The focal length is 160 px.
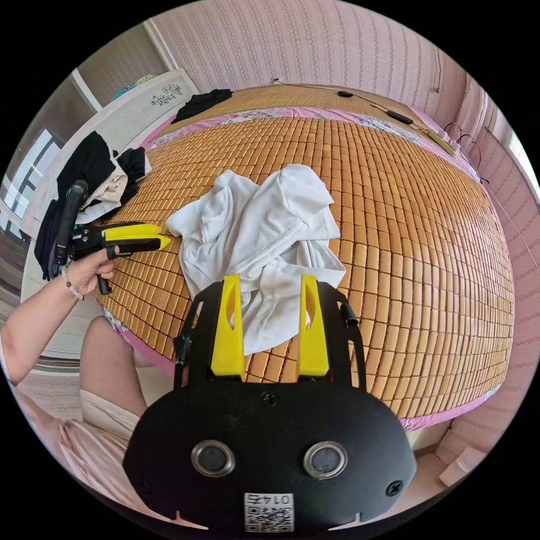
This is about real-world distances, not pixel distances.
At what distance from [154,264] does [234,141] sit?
0.478 m

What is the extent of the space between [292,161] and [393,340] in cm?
45.1

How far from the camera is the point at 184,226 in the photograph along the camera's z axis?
0.298m

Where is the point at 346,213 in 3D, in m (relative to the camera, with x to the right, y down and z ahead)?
(0.148, -0.120, 0.274)

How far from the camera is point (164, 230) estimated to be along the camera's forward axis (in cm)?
34.0

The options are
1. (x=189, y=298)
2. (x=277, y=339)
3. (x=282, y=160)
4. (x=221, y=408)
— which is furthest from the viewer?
(x=282, y=160)

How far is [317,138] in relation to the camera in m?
0.367

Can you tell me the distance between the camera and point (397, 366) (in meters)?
0.183

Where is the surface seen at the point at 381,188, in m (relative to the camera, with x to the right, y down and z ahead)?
(0.262, -0.204, 0.287)

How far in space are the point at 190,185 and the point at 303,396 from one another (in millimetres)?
519

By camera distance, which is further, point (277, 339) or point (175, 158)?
point (175, 158)

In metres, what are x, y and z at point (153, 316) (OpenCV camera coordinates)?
(-0.249, 0.088, 0.276)

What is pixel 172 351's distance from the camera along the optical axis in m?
0.245

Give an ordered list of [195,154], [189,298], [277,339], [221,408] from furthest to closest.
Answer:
1. [195,154]
2. [189,298]
3. [277,339]
4. [221,408]

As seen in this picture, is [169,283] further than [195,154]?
No

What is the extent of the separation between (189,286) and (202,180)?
1.013 ft

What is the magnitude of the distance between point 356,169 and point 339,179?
0.251ft

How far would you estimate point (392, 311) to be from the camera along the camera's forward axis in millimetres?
209

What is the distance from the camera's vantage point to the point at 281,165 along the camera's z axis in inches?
13.64

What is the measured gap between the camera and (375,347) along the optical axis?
20.0cm

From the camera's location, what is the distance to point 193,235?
289mm

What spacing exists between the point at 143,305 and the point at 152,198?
360 mm

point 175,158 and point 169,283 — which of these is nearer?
point 169,283
